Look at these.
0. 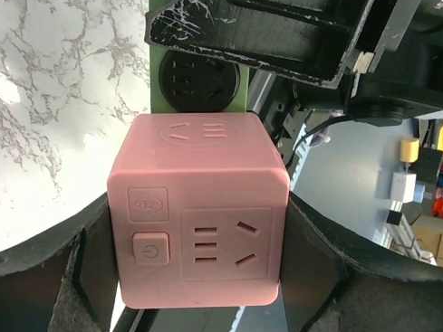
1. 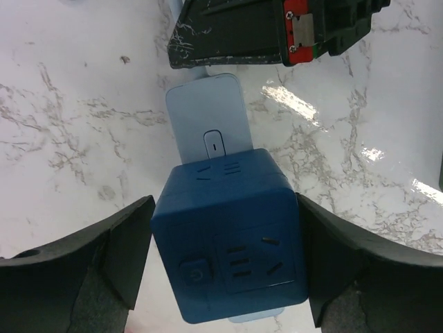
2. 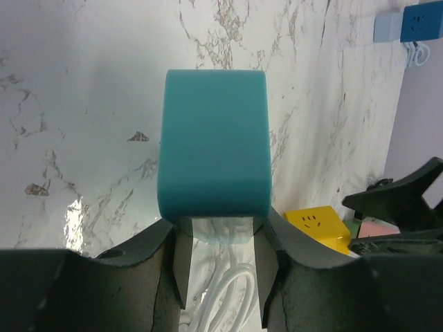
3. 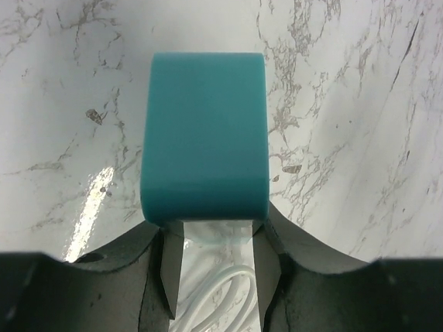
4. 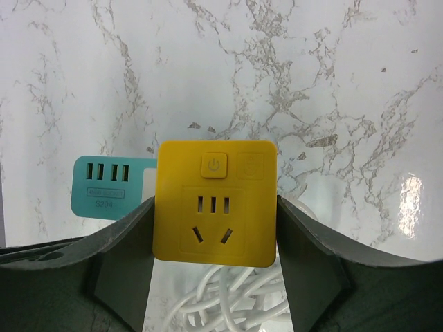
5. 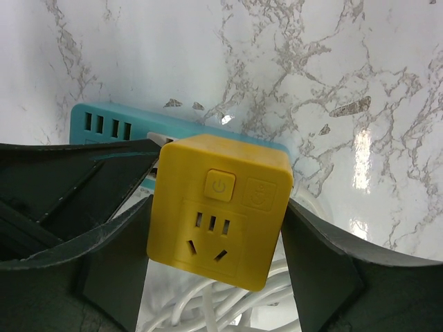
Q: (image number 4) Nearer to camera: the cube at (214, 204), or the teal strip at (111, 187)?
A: Should be the cube.
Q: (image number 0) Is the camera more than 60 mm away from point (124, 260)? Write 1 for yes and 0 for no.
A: 1
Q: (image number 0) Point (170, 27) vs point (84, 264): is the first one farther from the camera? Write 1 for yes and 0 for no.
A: 1
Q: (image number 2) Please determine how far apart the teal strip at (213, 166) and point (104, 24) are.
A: About 115 mm.
